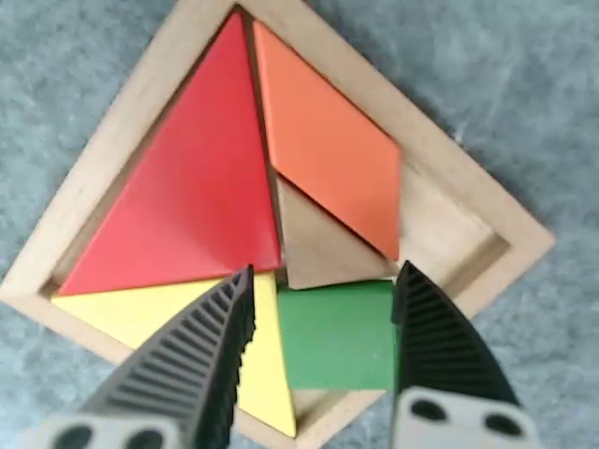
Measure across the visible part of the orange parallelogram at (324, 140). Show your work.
Physical span ~ 2.4 cm
Edge pixels: (289, 181), (355, 107)
Span in the image = sqrt((355 - 289)**2 + (181 - 107)**2) = 99 px
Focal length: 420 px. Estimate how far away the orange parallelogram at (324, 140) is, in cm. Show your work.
Distance = focal length * physical span / span in the image = 420 * 2.4 / 99 = 10.2 cm
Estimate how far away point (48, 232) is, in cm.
11.5
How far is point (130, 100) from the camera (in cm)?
10.0
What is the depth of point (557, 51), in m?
0.096
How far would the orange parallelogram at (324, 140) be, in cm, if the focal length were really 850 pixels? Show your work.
Distance = focal length * physical span / span in the image = 850 * 2.4 / 99 = 20.6 cm
